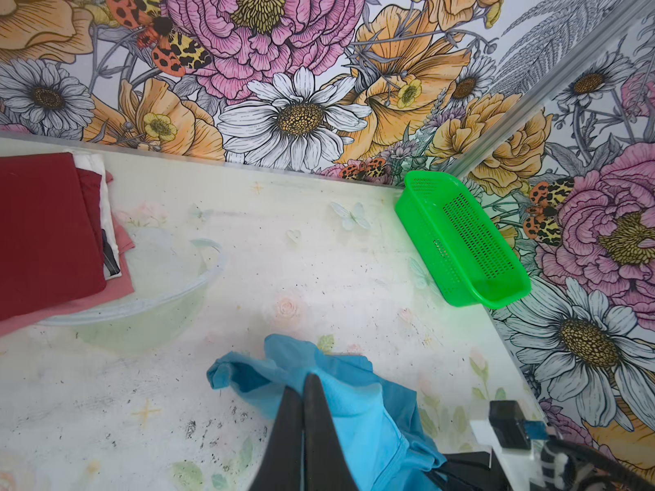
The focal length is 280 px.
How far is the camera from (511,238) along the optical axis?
808mm

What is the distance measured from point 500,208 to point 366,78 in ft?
1.75

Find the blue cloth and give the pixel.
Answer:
(355, 404)

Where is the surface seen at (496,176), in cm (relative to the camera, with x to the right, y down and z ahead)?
(48.2, -18.9, 83.6)

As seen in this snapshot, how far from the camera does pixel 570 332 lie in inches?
27.75

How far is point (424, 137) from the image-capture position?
30.37 inches

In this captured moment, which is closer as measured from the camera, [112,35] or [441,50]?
[112,35]

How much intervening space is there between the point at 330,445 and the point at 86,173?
523 millimetres

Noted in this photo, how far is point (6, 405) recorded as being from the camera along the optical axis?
0.920 feet

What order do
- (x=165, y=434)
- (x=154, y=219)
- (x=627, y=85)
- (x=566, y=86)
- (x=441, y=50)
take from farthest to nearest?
(x=566, y=86), (x=627, y=85), (x=441, y=50), (x=154, y=219), (x=165, y=434)

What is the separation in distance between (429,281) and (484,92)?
45.4cm

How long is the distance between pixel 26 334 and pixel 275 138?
20.54 inches

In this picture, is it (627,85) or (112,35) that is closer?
(112,35)

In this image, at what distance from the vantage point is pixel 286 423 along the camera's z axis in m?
0.07

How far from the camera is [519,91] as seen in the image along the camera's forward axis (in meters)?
0.73

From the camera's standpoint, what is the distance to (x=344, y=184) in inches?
30.29

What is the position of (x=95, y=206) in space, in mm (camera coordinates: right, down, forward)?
(-350, -55, 385)

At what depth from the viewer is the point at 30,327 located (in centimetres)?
31.8
